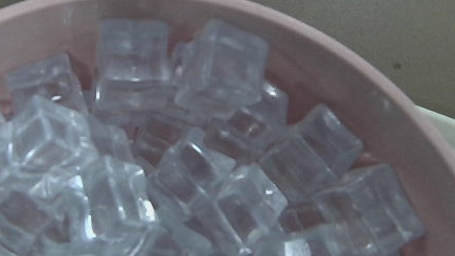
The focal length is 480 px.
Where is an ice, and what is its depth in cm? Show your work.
Pixel: (133, 80)
Edge pixels: (97, 64), (168, 64)
Apparent span = 168 - 97 = 71 px
Real span ~ 2.3 cm
Distance = focal length * real span / apparent span = 480 * 2.3 / 71 = 15.5 cm
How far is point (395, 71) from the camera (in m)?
0.233
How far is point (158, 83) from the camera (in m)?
0.159
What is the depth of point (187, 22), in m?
0.147
